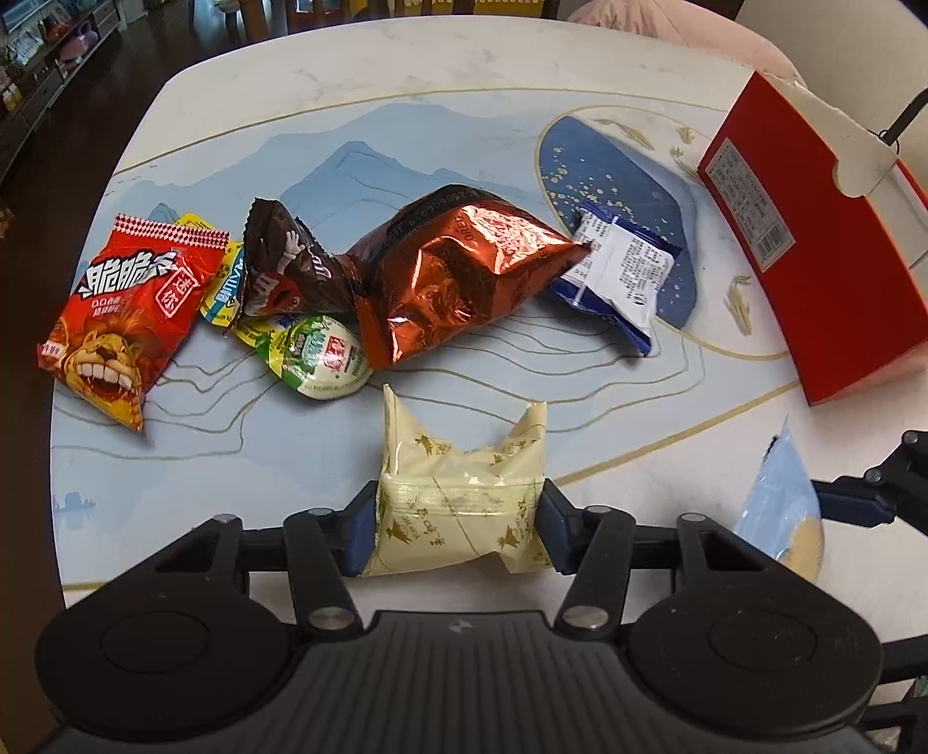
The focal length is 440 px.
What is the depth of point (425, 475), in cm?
12.6
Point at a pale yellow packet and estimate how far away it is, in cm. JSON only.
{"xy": [457, 504], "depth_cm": 12.3}
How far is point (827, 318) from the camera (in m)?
0.19
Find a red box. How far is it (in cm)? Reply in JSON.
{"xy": [812, 261], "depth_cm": 19.1}
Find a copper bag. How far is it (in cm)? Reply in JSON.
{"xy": [457, 278], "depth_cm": 16.7}
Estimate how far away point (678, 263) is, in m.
0.24
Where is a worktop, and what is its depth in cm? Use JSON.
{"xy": [347, 76], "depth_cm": 28.1}
